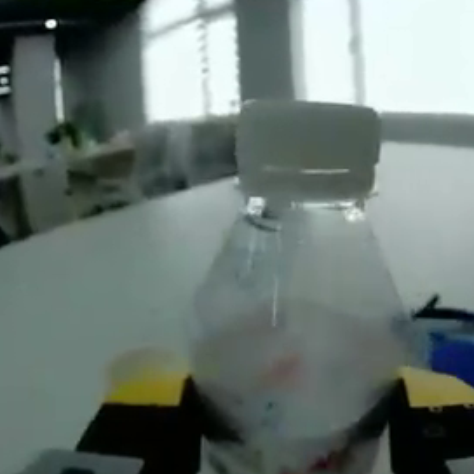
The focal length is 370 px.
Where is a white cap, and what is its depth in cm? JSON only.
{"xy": [304, 150], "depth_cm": 7.3}
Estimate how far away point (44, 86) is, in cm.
439.2
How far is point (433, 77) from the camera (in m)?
2.291
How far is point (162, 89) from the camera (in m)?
4.082
